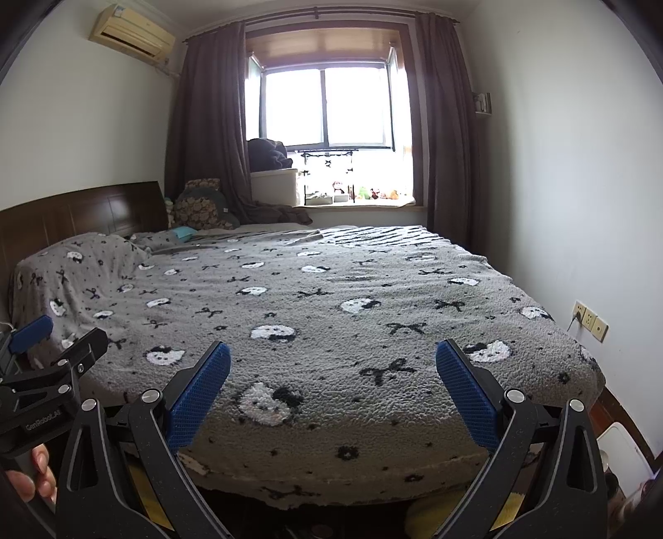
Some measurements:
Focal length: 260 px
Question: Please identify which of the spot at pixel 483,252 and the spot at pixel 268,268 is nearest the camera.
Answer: spot at pixel 268,268

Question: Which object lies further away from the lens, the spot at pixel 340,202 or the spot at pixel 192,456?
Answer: spot at pixel 340,202

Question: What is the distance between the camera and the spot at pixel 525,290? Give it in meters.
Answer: 1.31

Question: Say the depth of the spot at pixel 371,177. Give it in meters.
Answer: 2.50

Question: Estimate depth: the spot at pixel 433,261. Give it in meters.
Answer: 0.85

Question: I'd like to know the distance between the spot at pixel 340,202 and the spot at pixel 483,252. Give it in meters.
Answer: 1.30

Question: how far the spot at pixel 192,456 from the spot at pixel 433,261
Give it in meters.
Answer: 0.88

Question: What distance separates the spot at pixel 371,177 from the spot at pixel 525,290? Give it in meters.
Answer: 1.83

